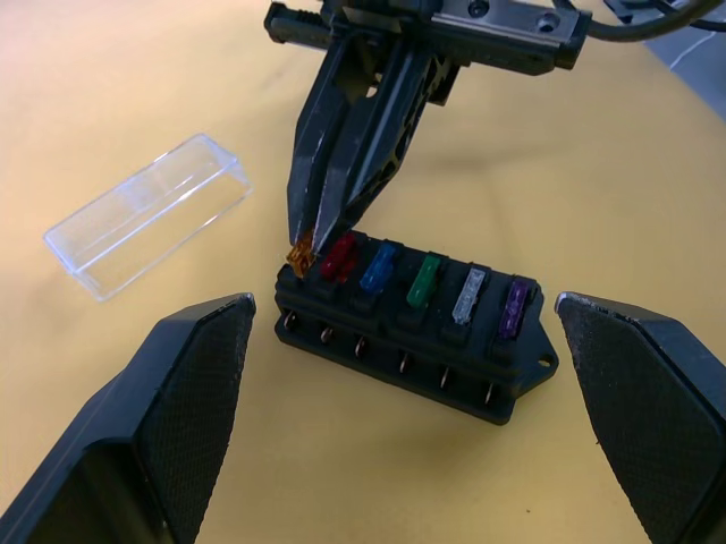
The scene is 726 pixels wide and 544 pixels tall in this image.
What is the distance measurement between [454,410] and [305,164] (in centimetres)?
10.0

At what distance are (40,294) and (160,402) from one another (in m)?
0.189

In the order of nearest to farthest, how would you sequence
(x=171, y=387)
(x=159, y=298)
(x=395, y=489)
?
(x=171, y=387)
(x=395, y=489)
(x=159, y=298)

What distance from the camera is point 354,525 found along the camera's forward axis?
138 millimetres

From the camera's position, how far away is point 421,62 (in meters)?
0.145

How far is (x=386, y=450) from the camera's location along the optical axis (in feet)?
0.493

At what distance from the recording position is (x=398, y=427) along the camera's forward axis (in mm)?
155

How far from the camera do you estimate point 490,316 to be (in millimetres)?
156

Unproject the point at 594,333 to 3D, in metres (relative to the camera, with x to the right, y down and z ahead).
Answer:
(0.046, 0.012, 0.088)

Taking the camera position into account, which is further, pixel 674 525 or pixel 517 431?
pixel 517 431

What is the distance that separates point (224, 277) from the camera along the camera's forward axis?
198mm

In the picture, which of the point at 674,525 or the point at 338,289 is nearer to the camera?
the point at 674,525

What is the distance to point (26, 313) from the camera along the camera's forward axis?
0.200 meters

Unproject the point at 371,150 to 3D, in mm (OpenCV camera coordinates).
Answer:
(3, -39, 145)

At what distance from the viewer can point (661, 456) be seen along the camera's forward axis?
6.8 cm

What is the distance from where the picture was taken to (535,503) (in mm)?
135

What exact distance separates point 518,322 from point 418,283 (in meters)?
0.036

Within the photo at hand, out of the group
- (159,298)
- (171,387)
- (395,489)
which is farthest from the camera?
(159,298)

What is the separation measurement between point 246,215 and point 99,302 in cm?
7.6

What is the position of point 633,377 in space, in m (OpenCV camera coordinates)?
(0.046, 0.018, 0.075)

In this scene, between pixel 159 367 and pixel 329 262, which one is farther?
pixel 329 262

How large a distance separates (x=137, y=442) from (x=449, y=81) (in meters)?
0.162

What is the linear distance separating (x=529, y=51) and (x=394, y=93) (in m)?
0.043
